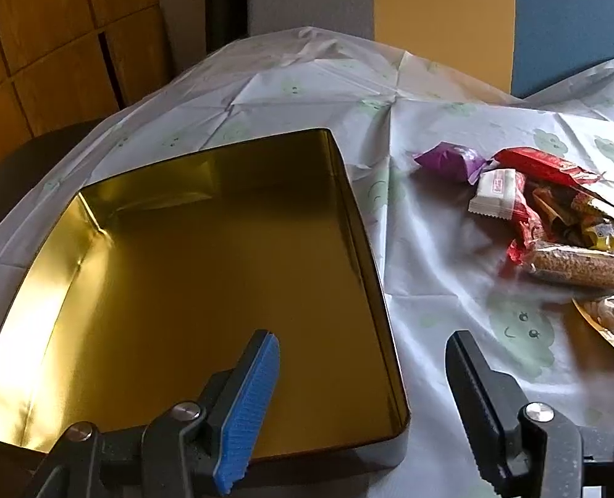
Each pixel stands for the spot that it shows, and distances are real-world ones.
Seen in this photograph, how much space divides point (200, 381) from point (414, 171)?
0.250 metres

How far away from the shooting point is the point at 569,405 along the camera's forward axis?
160 millimetres

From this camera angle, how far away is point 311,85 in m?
0.581

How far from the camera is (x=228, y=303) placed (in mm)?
255

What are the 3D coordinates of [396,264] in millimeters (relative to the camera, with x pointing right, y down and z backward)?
(62, 11, -256)

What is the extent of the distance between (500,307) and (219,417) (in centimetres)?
19.8

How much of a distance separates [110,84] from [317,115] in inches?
39.69

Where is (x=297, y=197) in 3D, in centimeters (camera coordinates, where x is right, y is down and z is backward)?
(-0.8, -4.3, -32.2)

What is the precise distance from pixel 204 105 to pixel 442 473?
1.789 feet

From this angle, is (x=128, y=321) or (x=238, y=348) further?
(x=128, y=321)

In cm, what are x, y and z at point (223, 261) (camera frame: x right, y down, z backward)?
(-6.3, 1.0, -28.4)

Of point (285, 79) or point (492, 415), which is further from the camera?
point (285, 79)

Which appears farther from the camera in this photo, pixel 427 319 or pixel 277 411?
pixel 427 319

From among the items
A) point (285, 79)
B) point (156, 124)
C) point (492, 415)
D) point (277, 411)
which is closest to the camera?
point (492, 415)

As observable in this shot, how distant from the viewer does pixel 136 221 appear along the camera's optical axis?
34.6 cm

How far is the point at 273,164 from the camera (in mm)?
321

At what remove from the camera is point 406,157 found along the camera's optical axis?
35.3 centimetres

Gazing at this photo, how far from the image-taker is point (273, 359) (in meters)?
0.115

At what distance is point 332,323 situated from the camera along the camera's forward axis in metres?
0.229

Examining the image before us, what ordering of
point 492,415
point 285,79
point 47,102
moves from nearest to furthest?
point 492,415 < point 285,79 < point 47,102

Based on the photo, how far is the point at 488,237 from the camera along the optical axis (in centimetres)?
26.3

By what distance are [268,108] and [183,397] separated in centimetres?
40.2

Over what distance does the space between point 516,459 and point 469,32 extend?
39.04 inches
